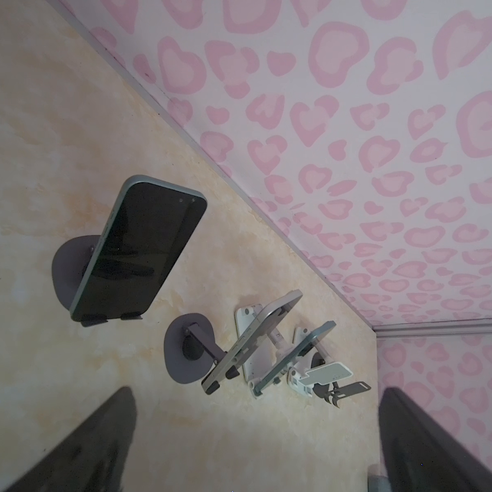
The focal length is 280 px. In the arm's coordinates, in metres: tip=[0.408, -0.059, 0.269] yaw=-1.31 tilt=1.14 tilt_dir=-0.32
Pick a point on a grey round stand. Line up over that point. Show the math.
Grey round stand: pixel (189, 363)
Spot straight below the gripper: (38, 380)
Offset right in the image ≈ 0.162 m
Offset up in the image ≈ 0.017 m
Image right, in the arm's axes = (cos(yaw), sin(yaw)) = (cos(-1.31), sin(-1.31)) = (0.258, -0.966)
Image up, in the arm's axes = (-sin(yaw), cos(yaw)) = (0.966, 0.258)
Move = offset right * image right + offset up * image up = 0.162 * (0.258, -0.966) + 0.017 * (0.966, 0.258) = (0.058, -0.152) m
Goal = tip + move = (0.408, -0.059) + (0.058, -0.152) = (0.466, -0.211) m
Distance to move = sqrt(0.058^2 + (-0.152)^2) = 0.163 m
Lined up before the move (within 0.02 m)? 0.163 >= 0.02, so no
